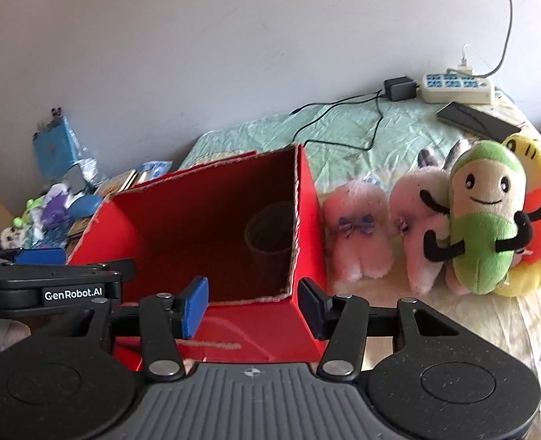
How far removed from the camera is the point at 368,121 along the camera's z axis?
54.9 centimetres

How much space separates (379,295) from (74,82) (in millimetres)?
955

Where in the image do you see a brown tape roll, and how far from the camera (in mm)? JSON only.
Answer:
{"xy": [270, 230], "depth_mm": 383}

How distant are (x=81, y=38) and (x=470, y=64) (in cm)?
99.4

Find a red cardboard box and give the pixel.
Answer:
(308, 230)

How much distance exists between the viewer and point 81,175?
74.8 centimetres

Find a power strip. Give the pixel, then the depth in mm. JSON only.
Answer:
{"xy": [457, 88], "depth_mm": 470}

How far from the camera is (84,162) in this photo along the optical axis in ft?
2.651

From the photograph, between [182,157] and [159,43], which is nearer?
[159,43]

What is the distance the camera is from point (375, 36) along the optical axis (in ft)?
1.745

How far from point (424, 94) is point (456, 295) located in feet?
1.465

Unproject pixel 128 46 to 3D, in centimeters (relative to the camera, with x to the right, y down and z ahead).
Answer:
(-36.5, -45.0, 61.0)

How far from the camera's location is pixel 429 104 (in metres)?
0.522

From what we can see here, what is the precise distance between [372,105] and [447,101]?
0.170 metres

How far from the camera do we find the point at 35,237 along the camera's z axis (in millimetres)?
755

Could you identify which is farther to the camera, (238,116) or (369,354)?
(238,116)

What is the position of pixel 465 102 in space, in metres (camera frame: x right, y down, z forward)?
(0.403, -0.234, 0.476)

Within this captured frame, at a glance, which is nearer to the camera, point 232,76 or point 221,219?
point 221,219

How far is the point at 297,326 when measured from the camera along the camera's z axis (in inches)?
8.28

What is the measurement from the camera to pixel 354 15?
507 millimetres
